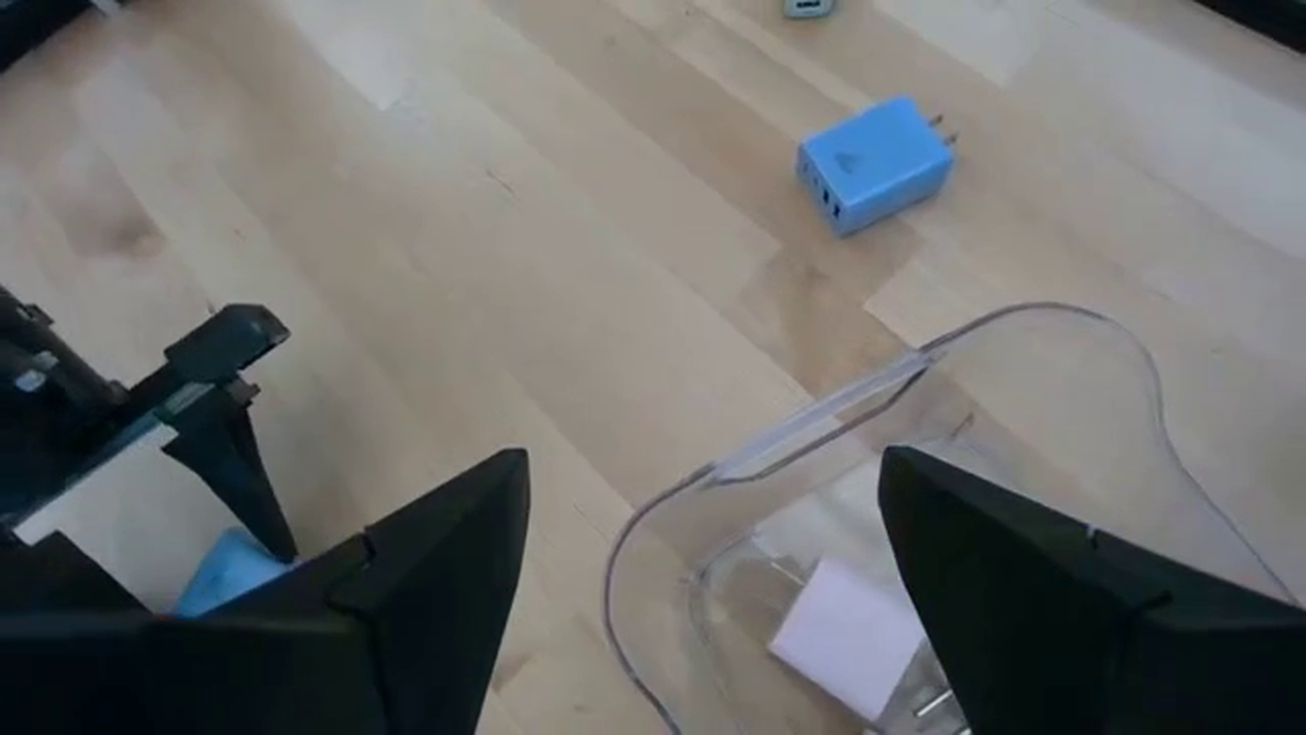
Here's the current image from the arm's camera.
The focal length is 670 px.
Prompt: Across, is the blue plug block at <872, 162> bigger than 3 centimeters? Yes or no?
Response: Yes.

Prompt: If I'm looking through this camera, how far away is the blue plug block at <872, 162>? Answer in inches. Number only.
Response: 12.0

